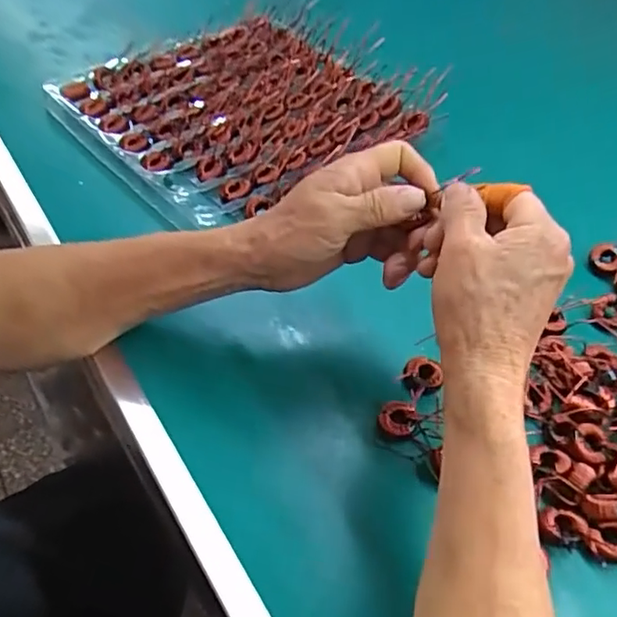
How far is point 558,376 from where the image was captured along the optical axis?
1.353 feet

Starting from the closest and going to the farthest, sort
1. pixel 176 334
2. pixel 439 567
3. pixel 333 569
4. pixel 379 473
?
pixel 439 567, pixel 333 569, pixel 379 473, pixel 176 334

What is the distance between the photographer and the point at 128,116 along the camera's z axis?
1.804 ft

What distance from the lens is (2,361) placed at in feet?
1.26

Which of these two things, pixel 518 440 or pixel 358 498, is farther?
pixel 358 498

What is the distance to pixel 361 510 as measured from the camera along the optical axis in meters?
0.37

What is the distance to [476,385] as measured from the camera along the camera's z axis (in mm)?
289

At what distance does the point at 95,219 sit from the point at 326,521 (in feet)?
1.04

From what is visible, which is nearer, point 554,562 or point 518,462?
point 518,462

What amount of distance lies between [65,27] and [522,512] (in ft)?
2.17

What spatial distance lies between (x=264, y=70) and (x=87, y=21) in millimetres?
226

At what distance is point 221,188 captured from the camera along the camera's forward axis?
0.51m

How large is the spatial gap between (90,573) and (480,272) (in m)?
0.38

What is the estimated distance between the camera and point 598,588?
1.148ft

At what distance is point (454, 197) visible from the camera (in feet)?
1.11

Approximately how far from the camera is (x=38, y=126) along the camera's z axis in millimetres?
556

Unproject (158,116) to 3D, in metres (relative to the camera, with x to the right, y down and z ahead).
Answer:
(-0.136, -0.175, 0.545)

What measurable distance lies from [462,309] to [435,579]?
126mm

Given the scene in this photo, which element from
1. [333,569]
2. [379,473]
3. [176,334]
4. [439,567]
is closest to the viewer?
[439,567]

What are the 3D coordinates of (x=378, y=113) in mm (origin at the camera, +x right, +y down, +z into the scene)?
(68, -190, 583)

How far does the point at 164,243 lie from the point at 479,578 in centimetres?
25.5

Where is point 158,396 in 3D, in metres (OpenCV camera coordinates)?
(-0.102, 0.060, 0.405)

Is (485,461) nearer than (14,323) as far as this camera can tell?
Yes
